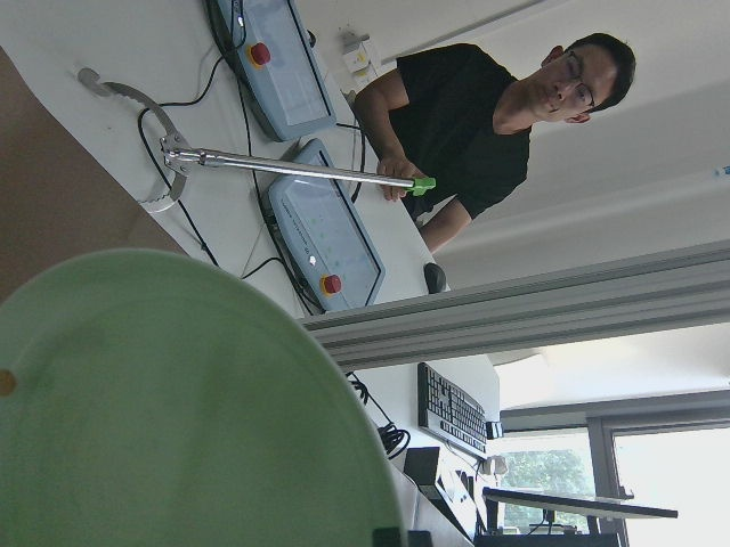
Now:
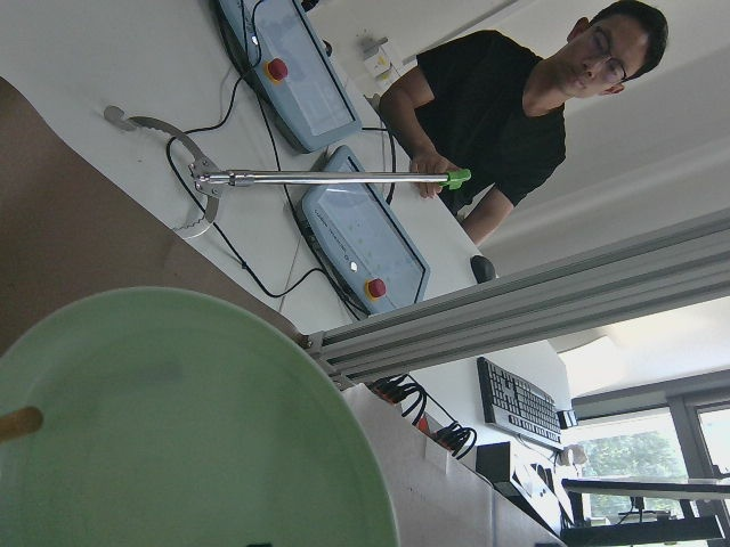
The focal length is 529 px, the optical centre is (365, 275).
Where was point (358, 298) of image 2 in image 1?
[313, 292]
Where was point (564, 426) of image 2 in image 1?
[490, 437]
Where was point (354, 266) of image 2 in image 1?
[312, 259]
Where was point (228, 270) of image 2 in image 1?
[189, 250]
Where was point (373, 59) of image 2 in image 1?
[352, 55]
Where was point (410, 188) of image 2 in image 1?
[375, 189]
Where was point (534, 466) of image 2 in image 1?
[458, 473]
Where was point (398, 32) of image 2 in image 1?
[382, 31]
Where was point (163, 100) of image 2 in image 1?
[141, 68]
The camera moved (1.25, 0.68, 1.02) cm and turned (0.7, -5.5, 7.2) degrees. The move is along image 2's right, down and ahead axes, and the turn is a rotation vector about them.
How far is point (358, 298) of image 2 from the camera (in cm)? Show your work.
Same point in image 1: (313, 292)
Lens distortion: small
With the camera's turn undone = (313, 292) rotated by (-0.7, 5.5, -7.2) degrees = (367, 302)
Shift in x = 367 - 358 = 9 px, too small to triangulate
Depth by eye: about 83.6 cm
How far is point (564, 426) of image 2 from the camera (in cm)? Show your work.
Same point in image 1: (490, 437)
Lens distortion: small
With the camera's turn undone = (490, 437) rotated by (-0.7, 5.5, -7.2) degrees = (566, 428)
Shift in x = 566 - 564 = 2 px, too small to triangulate
Depth by eye: about 146.6 cm
